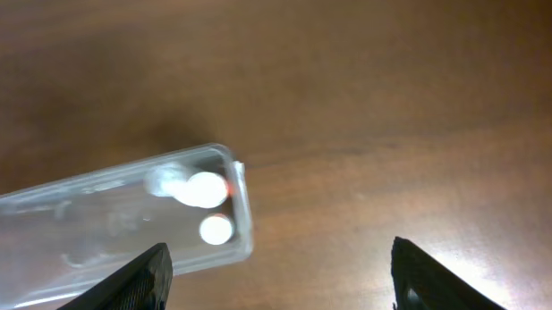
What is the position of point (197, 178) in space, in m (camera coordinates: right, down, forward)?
(-0.076, 0.022, 0.280)

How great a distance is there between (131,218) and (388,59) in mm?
446

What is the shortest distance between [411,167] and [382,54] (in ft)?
0.557

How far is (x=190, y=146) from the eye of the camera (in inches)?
16.91

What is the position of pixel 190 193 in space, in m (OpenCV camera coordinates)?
(-0.084, 0.037, 0.281)

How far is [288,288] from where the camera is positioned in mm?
408

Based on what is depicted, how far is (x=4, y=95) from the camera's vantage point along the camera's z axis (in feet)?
1.477

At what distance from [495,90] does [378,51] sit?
0.171m

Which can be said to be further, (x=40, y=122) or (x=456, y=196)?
(x=40, y=122)

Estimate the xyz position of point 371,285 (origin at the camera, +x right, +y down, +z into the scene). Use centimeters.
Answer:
(13.2, 18.0, 40.3)

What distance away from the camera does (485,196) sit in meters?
0.403

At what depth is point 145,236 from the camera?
16.62 inches

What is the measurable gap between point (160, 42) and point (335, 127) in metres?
0.299

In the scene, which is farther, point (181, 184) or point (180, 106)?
point (180, 106)

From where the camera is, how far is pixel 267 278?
41.0 cm

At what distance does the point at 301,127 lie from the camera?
42.3cm

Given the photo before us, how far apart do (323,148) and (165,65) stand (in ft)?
0.892

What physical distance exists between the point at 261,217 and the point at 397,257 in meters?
0.336

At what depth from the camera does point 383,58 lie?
425 mm

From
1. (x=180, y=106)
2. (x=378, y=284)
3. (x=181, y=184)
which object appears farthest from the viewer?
(x=180, y=106)

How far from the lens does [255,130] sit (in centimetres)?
42.6

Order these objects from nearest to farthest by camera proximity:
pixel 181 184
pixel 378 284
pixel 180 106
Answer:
pixel 181 184 → pixel 378 284 → pixel 180 106

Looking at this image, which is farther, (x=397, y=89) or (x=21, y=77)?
(x=21, y=77)
